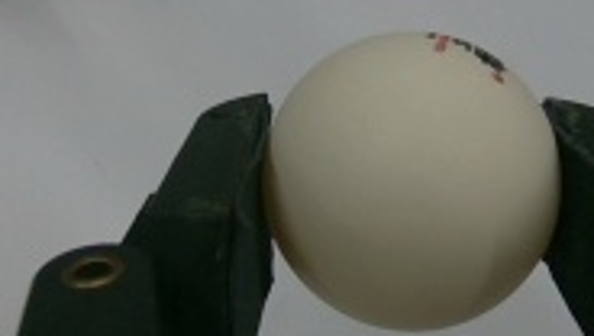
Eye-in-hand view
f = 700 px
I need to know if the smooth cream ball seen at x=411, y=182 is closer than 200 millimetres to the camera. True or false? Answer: true
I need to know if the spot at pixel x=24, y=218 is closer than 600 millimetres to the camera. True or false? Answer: true
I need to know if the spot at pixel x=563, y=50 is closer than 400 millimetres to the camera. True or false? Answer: true
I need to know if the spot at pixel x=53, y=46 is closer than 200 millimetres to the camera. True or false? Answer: false
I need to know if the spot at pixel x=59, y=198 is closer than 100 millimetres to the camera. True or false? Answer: false
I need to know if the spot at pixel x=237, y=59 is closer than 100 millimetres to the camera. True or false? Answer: false
